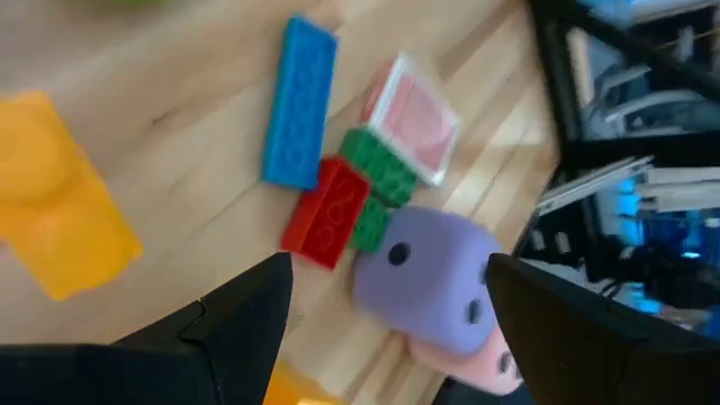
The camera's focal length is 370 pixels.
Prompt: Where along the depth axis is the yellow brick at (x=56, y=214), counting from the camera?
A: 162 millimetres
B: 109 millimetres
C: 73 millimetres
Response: B

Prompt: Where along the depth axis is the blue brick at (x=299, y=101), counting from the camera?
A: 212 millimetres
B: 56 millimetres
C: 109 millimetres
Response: A

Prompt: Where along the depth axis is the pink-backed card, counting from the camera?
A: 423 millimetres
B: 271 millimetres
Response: B

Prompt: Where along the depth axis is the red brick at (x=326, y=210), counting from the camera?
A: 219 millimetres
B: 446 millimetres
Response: A

